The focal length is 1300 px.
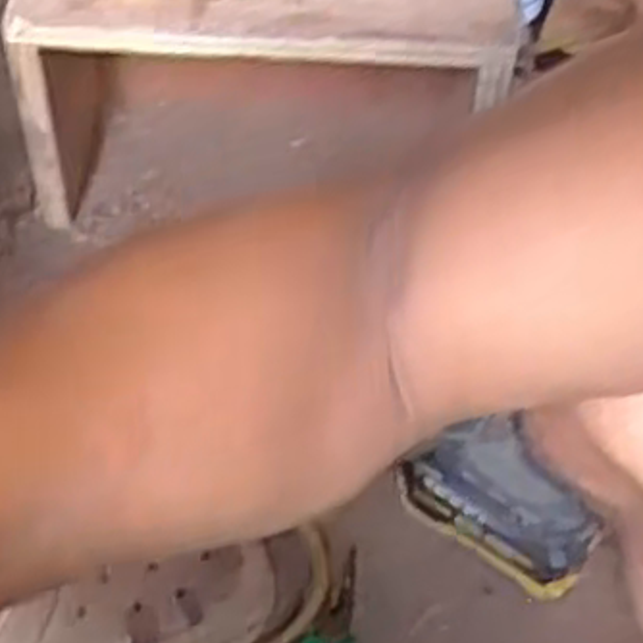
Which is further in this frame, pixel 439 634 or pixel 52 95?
pixel 52 95

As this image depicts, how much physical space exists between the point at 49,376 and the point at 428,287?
10.6 cm

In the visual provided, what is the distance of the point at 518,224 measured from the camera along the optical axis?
0.312 metres

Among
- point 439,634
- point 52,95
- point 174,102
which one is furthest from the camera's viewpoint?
point 174,102

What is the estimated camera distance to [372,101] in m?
0.984

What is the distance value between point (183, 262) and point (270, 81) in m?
0.634

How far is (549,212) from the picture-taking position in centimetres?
30.7

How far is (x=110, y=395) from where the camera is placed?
0.924 ft

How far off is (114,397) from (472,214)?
0.327ft

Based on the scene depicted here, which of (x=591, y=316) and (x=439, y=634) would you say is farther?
(x=439, y=634)

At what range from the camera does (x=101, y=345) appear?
280mm

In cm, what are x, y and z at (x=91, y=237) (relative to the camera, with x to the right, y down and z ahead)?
(-16.5, -6.0, 92.2)

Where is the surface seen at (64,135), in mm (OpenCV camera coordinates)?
(-169, -122, 841)

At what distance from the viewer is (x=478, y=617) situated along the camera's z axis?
0.721m

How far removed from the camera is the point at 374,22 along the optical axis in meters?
0.779

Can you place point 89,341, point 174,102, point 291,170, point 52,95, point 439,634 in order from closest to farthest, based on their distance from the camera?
point 89,341 → point 439,634 → point 52,95 → point 174,102 → point 291,170

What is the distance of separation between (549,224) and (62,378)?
4.67 inches

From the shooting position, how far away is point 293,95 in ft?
3.100

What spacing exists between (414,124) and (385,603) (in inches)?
16.65

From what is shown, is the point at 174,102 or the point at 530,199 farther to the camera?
the point at 174,102

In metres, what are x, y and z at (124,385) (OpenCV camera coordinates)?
(-0.044, 0.014, 0.285)

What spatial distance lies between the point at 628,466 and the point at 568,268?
0.094 m

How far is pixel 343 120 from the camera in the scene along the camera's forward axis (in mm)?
982
